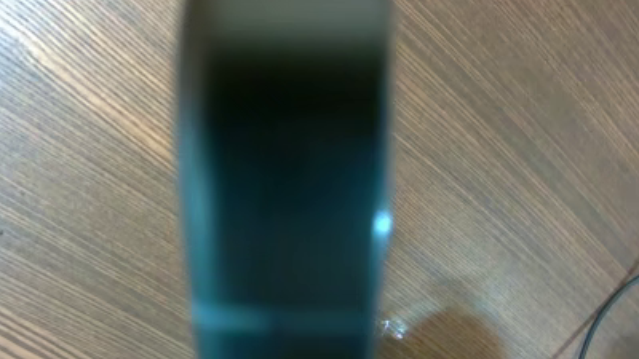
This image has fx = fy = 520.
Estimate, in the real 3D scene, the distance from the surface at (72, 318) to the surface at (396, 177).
Straight line: 8.6 in.
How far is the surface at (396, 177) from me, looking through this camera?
It's about 13.5 in away.
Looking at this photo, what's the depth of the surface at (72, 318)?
11.5 in.
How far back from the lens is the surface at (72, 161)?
That's 11.0 in.
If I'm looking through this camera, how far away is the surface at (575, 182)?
15.2 in, roughly.
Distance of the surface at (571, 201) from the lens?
Its depth is about 15.3 in.
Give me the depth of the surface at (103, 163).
Close to 11.2 in.
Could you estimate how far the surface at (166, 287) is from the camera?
Looks like 12.1 in.
